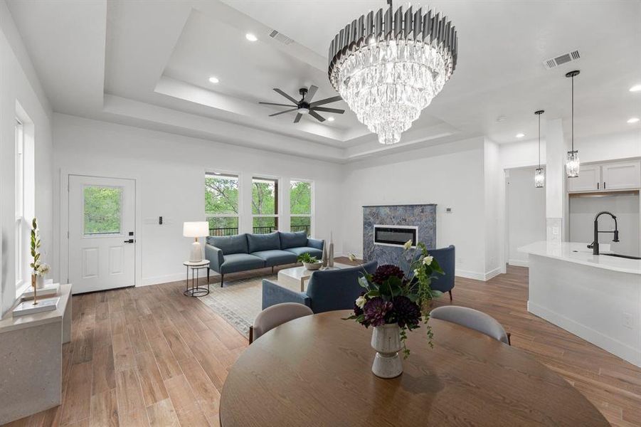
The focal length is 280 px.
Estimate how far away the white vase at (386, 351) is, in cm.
106.5
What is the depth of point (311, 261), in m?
4.141
